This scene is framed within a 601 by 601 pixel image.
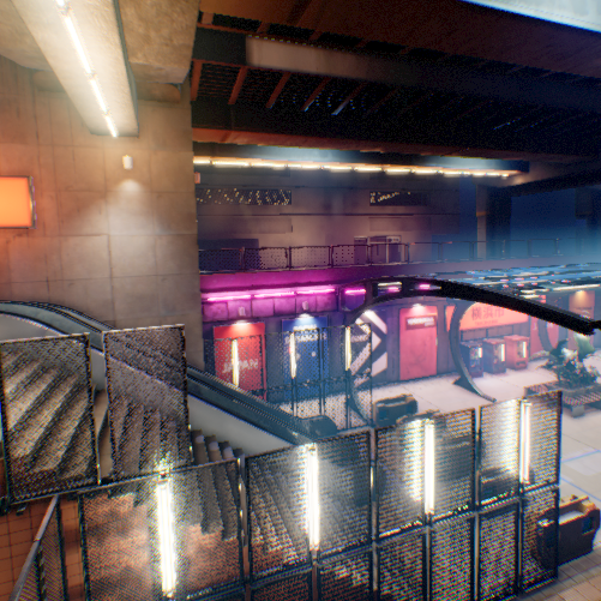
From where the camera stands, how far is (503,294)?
10507mm

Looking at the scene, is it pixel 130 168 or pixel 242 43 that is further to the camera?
pixel 242 43

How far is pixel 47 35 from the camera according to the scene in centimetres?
664

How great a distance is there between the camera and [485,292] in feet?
36.2

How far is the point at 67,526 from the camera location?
20.5 ft

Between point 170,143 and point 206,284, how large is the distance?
7.21 metres

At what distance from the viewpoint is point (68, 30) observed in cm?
644

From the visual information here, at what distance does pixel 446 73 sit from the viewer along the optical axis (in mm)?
17151

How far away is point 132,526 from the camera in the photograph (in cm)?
660

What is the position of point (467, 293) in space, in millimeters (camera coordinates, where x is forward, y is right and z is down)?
(11802, 5126, -274)

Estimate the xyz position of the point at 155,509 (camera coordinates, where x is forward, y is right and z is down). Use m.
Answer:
(6.42, -2.34, 3.33)

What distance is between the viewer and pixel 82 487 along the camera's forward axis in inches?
236

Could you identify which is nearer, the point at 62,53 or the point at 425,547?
the point at 62,53

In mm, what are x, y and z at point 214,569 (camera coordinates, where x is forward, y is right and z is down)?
(6910, -1482, 4579)

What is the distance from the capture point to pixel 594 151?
25733 millimetres

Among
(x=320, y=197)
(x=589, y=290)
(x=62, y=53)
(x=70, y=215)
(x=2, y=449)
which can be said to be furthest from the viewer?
(x=320, y=197)

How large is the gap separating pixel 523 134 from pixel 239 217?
25842 millimetres

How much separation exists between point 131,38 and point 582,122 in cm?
2594

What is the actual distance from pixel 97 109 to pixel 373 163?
772 inches

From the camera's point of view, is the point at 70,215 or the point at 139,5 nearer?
the point at 139,5

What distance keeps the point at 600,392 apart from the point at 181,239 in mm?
21427

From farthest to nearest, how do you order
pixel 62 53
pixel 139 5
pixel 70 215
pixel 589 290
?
pixel 589 290 → pixel 70 215 → pixel 62 53 → pixel 139 5

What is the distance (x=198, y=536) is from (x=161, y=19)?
9759 millimetres
